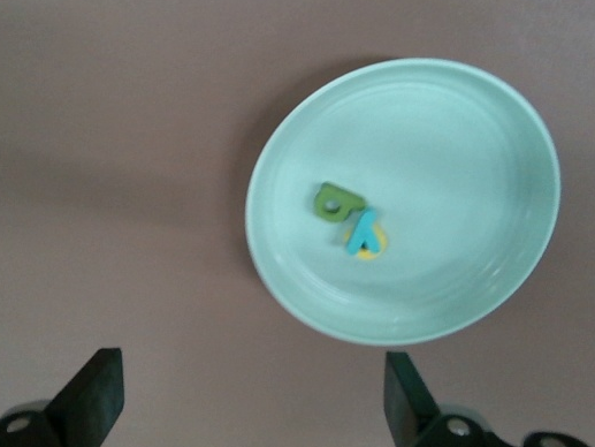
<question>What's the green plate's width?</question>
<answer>19.8 centimeters.</answer>
